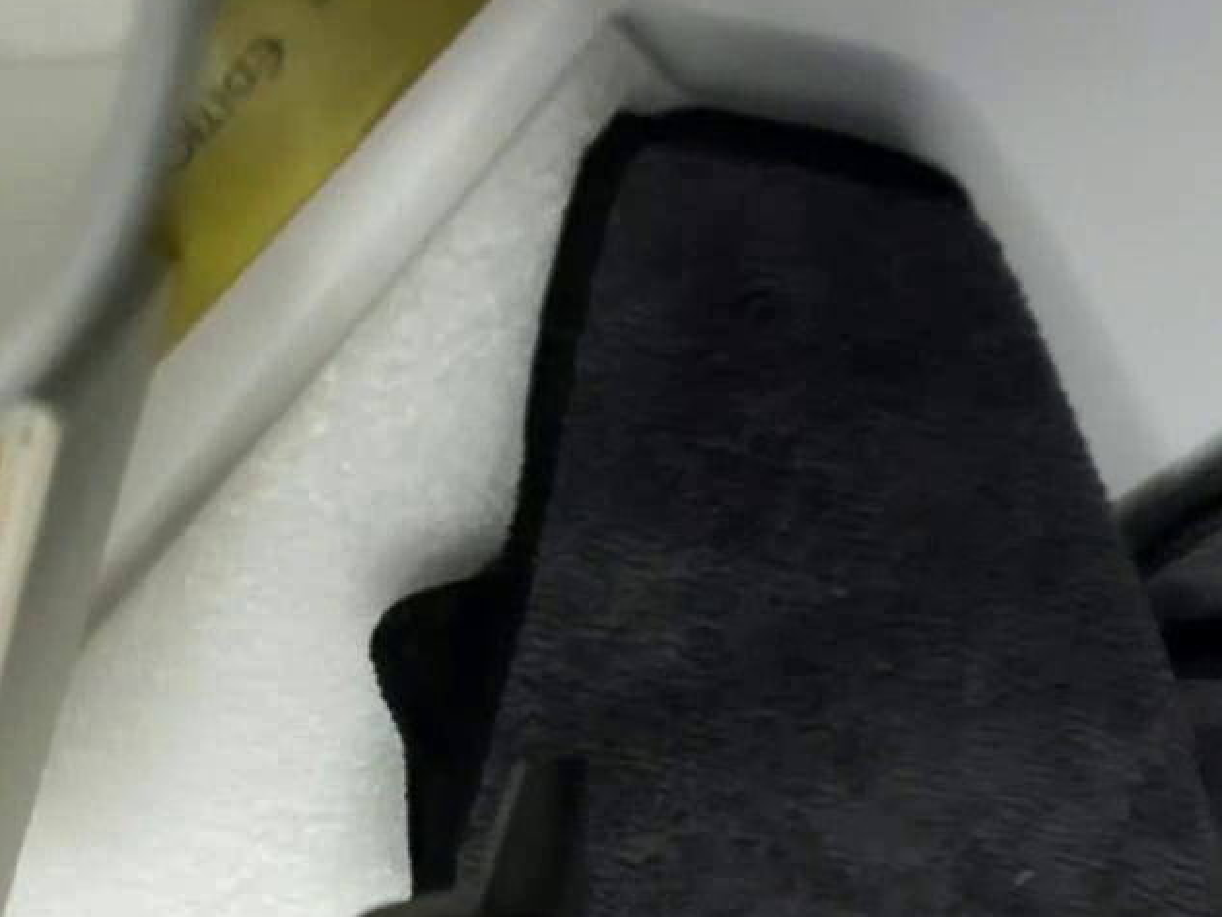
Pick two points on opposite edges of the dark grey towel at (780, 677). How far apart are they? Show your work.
True span ~ 12.5 cm
Endpoints: (413, 810), (1124, 553)
Apparent span = sqrt((1124 - 413)**2 + (810 - 553)**2) = 756 px
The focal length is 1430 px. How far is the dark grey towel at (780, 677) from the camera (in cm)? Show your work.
Depth = focal length * true span / apparent span = 1430 * 12.5 / 756 = 23.6 cm
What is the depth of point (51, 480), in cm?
13.8
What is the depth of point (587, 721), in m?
0.221
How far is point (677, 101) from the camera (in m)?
0.218
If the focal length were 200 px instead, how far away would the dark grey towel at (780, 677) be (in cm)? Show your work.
Depth = focal length * true span / apparent span = 200 * 12.5 / 756 = 3.3 cm
